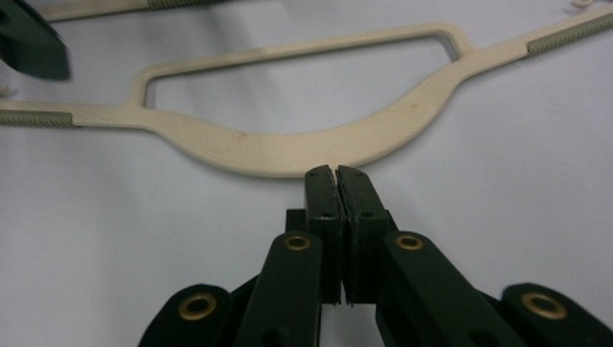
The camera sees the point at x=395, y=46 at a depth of 5.9 inches.
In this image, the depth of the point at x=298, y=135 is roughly 4.3 inches.
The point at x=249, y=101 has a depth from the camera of 5.5 inches.
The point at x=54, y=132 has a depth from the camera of 5.3 inches.
